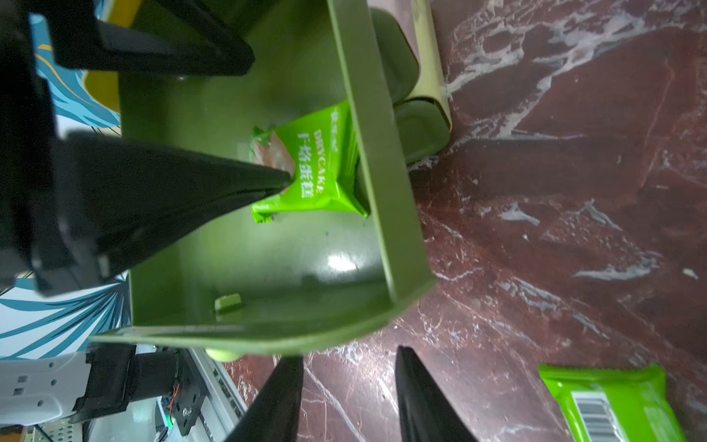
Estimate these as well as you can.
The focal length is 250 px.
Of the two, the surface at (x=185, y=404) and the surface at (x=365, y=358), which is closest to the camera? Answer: The surface at (x=365, y=358).
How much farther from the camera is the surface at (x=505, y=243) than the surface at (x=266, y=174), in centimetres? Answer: 8.9 cm.
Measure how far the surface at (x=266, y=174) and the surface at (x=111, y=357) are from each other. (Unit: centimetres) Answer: 42.2 cm.
